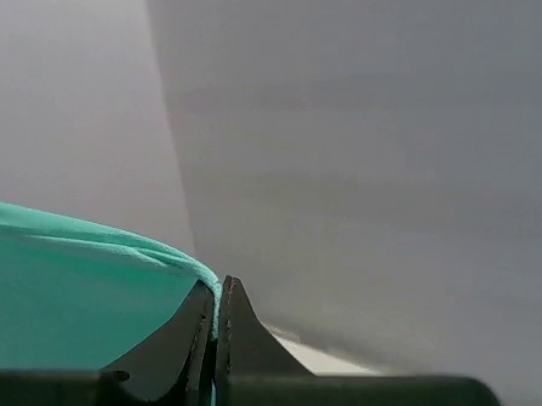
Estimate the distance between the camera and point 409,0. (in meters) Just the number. 0.710
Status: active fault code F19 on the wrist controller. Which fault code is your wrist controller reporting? F19
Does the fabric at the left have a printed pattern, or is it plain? The fabric is plain, with no printed pattern.
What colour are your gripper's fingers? The gripper's fingers are black.
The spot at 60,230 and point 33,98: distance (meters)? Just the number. 0.794
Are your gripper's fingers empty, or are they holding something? Holding something
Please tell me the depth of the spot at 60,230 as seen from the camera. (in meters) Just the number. 0.183
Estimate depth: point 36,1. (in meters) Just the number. 0.852
